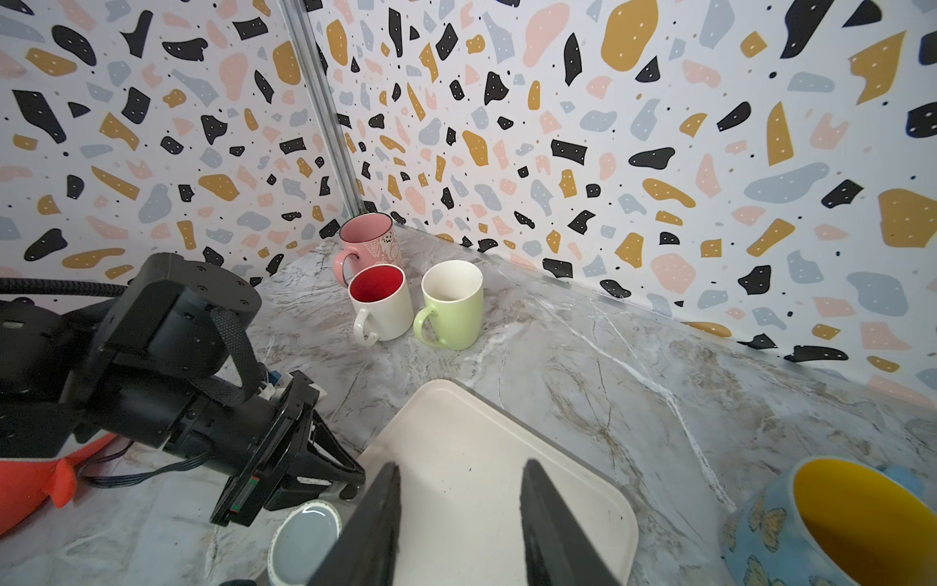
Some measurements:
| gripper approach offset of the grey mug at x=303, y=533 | 0.08 m |
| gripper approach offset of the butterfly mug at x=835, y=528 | 0.09 m |
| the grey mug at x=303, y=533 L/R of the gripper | left |
